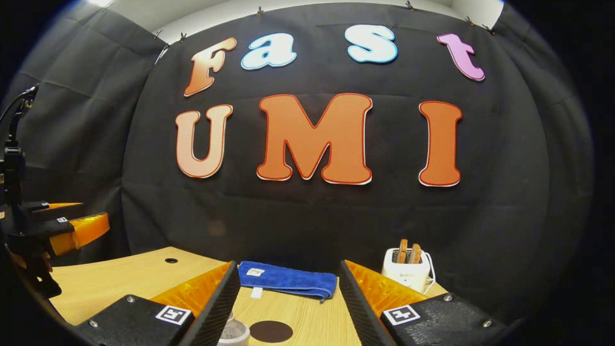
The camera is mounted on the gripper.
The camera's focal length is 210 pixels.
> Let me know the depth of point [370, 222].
Approximately 0.566m.
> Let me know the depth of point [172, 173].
Approximately 0.722m.
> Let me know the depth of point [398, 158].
Approximately 0.547m.
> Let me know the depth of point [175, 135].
Approximately 0.728m.
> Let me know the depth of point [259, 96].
Approximately 0.648m.
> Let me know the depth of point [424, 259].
Approximately 0.415m.
